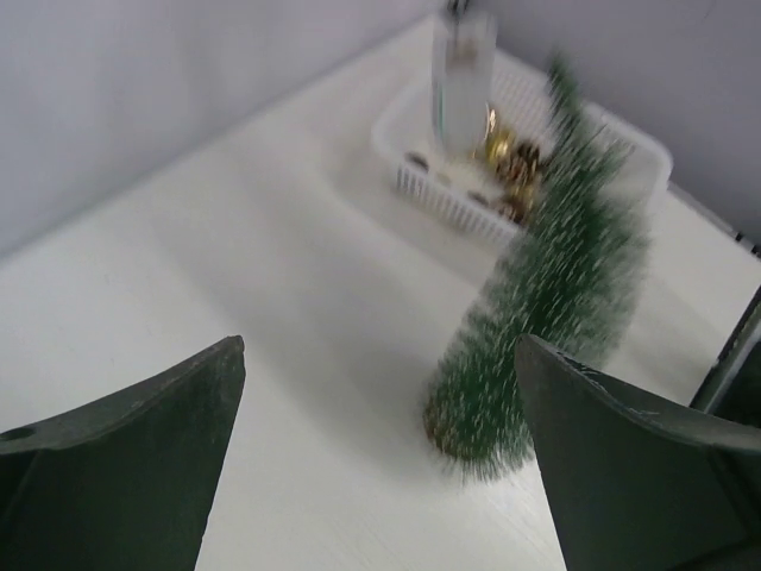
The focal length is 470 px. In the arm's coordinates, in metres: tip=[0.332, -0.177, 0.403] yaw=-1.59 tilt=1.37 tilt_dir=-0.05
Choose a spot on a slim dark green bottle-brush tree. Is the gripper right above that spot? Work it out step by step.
Slim dark green bottle-brush tree: pixel (564, 284)
Going straight down, the gripper lands at: (339, 475)
Error right in the picture ≈ 0.132 m
Error up in the picture ≈ 0.088 m
Picture right, in the arm's axes = (cos(yaw), sin(yaw)) = (cos(-1.59), sin(-1.59)) = (-0.019, -1.000)
Picture up, in the arm's axes = (-sin(yaw), cos(yaw)) = (1.000, -0.019)
Move = error right × picture right + error up × picture up = 0.132 × (-0.019, -1.000) + 0.088 × (1.000, -0.019) = (0.085, -0.134) m
New position = tip + move = (0.332, -0.177) + (0.085, -0.134) = (0.417, -0.311) m
Length of the move = √(0.085² + (-0.134)²) = 0.159 m
Lined up (within 0.02 m)? 0.159 ≥ 0.02, so no
